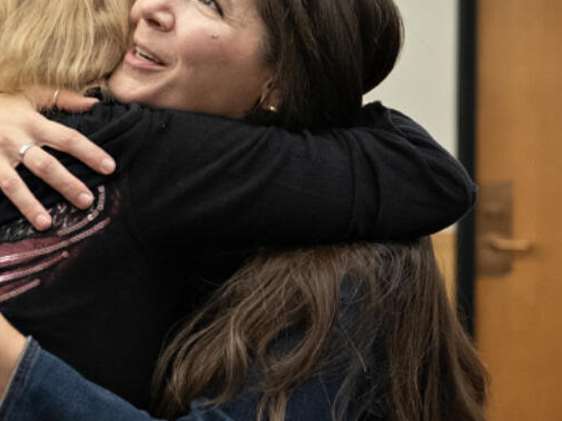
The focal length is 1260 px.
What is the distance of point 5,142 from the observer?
117 centimetres

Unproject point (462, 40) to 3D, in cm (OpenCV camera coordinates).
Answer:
(68, -64, 481)

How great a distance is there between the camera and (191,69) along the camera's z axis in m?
1.26

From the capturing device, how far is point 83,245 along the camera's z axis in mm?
1122

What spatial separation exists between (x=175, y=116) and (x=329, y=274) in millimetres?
214

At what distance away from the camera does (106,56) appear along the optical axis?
128 cm

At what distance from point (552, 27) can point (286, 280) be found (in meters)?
3.92

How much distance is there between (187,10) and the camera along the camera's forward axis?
1.26 metres

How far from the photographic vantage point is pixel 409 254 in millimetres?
1288

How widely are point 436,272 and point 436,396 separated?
0.13 m

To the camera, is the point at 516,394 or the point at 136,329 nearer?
the point at 136,329

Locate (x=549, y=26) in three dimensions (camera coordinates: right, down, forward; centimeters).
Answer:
(103, -71, 492)

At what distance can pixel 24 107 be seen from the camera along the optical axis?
1223mm

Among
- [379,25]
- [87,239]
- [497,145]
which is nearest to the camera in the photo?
[87,239]

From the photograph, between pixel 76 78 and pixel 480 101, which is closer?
pixel 76 78

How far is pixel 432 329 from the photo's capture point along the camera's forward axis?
1.29 meters

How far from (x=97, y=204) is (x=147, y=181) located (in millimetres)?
51

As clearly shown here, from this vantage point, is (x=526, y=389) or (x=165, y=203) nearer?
(x=165, y=203)

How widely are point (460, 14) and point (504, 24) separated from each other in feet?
0.68

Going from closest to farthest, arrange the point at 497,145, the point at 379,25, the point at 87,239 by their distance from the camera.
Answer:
the point at 87,239
the point at 379,25
the point at 497,145

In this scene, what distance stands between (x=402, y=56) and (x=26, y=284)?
12.4ft

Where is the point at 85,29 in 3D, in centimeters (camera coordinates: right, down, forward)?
(-20, -18, 126)

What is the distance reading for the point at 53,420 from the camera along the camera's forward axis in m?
1.02
